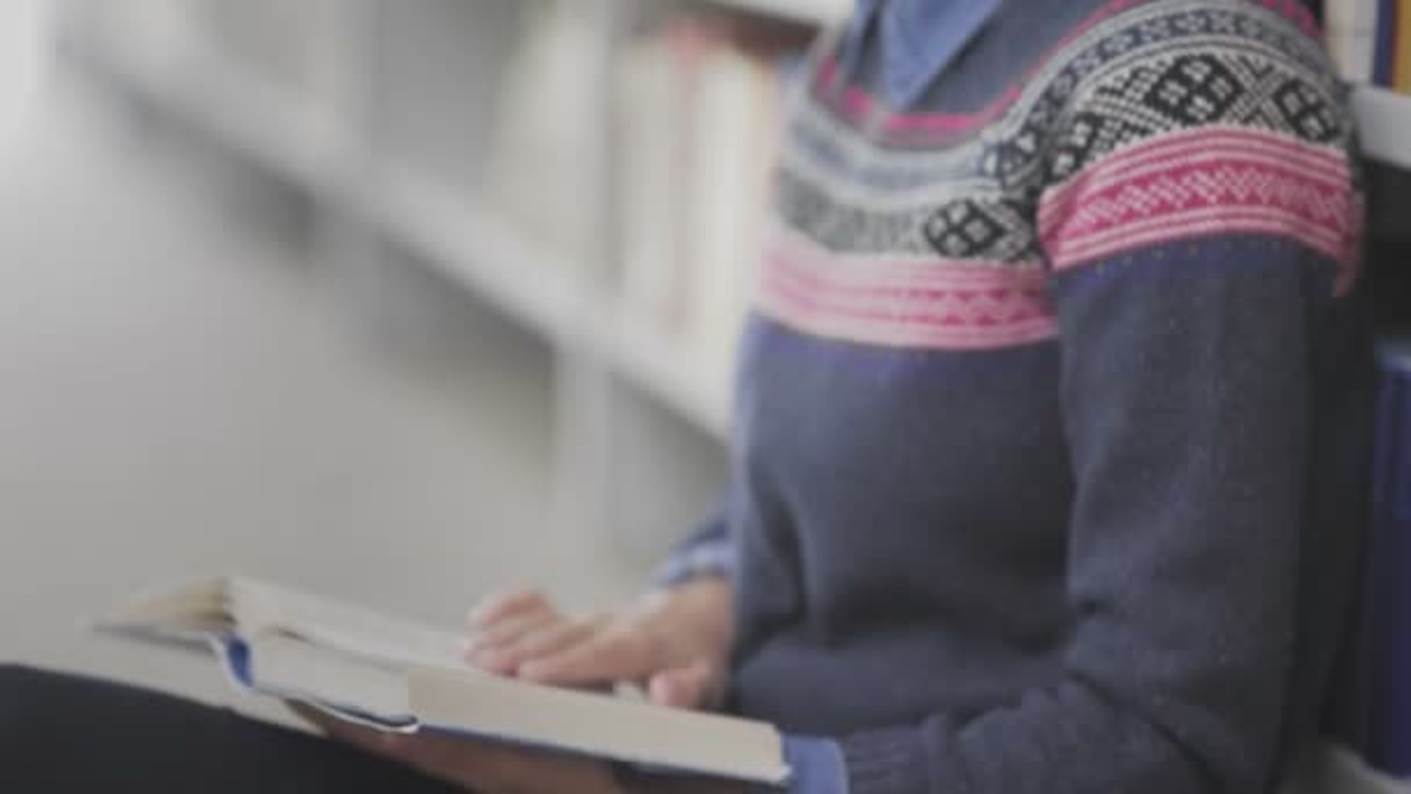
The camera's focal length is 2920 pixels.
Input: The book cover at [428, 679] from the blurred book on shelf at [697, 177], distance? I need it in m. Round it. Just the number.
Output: 1.0
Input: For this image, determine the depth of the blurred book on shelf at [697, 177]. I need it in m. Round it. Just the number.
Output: 2.2
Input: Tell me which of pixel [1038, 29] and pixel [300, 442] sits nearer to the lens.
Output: pixel [1038, 29]
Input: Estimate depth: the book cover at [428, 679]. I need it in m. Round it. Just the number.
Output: 1.2
